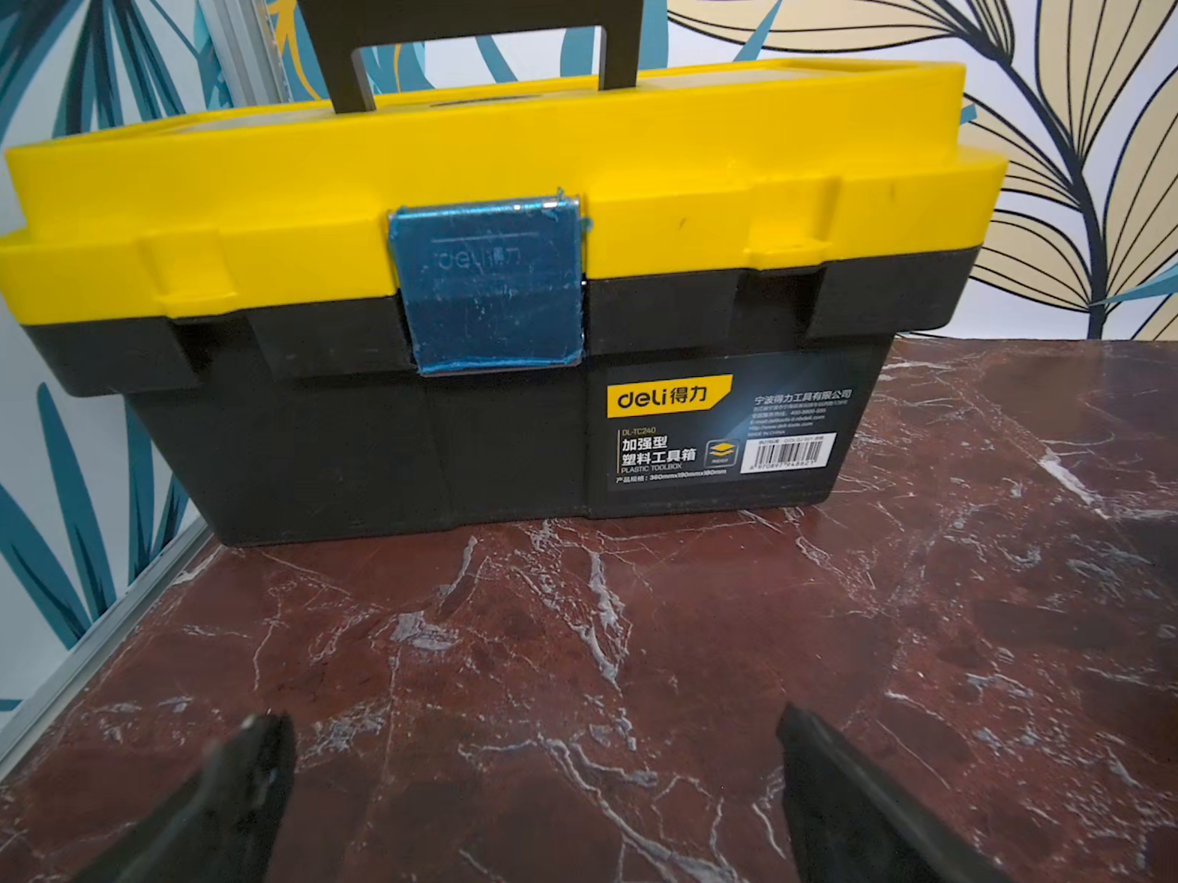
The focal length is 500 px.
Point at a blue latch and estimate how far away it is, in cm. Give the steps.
Pixel: (487, 260)
Edge pixels: (401, 294), (581, 277)
Span in the image = sqrt((581 - 401)^2 + (294 - 277)^2) = 181 px
Actual span ≈ 6.3 cm
Distance from the camera = focal length * actual span / span in the image = 500 * 6.3 / 181 = 17.4 cm
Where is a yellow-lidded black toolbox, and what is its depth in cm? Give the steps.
Pixel: (537, 297)
Edge pixels: (39, 348), (971, 265)
Span in the image = sqrt((971 - 39)^2 + (348 - 265)^2) = 936 px
Actual span ≈ 33.8 cm
Distance from the camera = focal length * actual span / span in the image = 500 * 33.8 / 936 = 18.1 cm
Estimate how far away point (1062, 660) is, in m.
0.198
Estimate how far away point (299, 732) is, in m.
0.197
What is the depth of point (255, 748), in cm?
8.3
